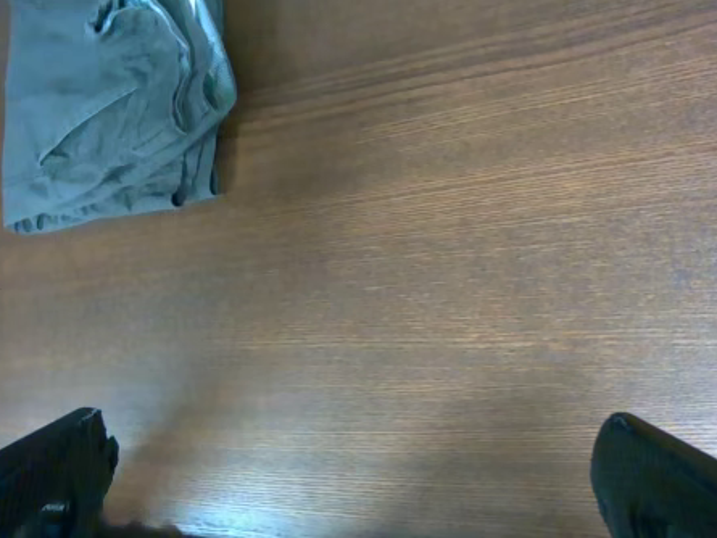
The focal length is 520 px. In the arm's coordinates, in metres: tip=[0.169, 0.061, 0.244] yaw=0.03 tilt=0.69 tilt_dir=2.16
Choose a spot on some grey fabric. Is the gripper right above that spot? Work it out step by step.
Grey fabric: at (121, 94)
Where the gripper would land: (516, 354)
Error right in the picture ~ -0.307 m
Error up in the picture ~ 0.209 m
Picture right, in the arm's axes = (cos(yaw), sin(yaw)) = (cos(0.03), sin(0.03)) = (1.000, 0.030)
Picture up, in the arm's axes = (-sin(yaw), cos(yaw)) = (-0.030, 1.000)
Move = error right * picture right + error up * picture up = -0.307 * (1.000, 0.030) + 0.209 * (-0.030, 1.000) = (-0.313, 0.200) m
New position = tip + move = (0.169, 0.061) + (-0.313, 0.200) = (-0.144, 0.261) m
Length of the move = sqrt((-0.313)**2 + 0.200**2) = 0.371 m
Lined up (within 0.02 m)? 0.371 >= 0.02, so no
